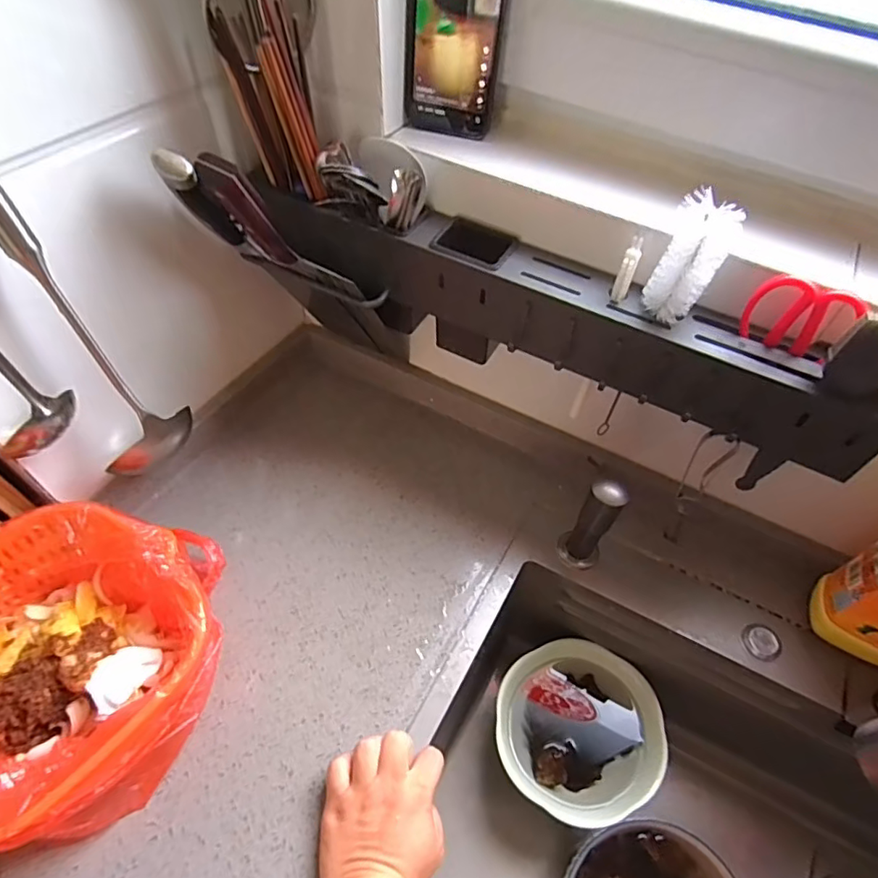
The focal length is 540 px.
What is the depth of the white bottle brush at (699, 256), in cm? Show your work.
Edge pixels: (713, 190), (649, 317)
Real size across the line of sight: about 10.7 cm
Size in the image = sqrt((713 - 649)^2 + (317 - 190)^2) = 142 px
Depth = focal length * real size / size in the image = 540 * 10.7 / 142 = 40.7 cm
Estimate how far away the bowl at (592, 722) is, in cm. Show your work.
Edge pixels: (581, 639), (581, 830)
Real size across the line of sight: about 22.2 cm
Size in the image = 830 - 639 = 191 px
Depth = focal length * real size / size in the image = 540 * 22.2 / 191 = 62.8 cm
